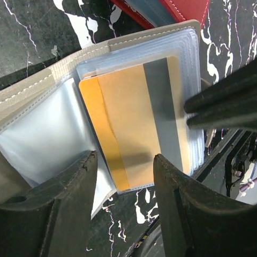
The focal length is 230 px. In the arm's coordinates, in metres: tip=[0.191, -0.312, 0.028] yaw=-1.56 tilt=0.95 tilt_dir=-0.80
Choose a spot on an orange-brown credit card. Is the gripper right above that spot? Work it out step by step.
Orange-brown credit card: pixel (135, 133)
Where the gripper would land: (123, 158)
Gap right in the picture ≈ 0.002 m
Gap up in the picture ≈ 0.017 m
Picture right, in the arm's axes = (cos(yaw), sin(yaw)) = (cos(-1.56), sin(-1.56)) = (0.011, -1.000)
Picture up, in the arm's axes = (-sin(yaw), cos(yaw)) = (1.000, 0.011)
Move = gap right × picture right + gap up × picture up = 0.002 × (0.011, -1.000) + 0.017 × (1.000, 0.011) = (0.017, -0.002) m
New position = tip + move = (0.191, -0.312) + (0.017, -0.002) = (0.208, -0.314) m
Distance to move = √(0.017² + (-0.002)²) = 0.017 m
Lined up (within 0.02 m)? 0.017 < 0.02, so yes
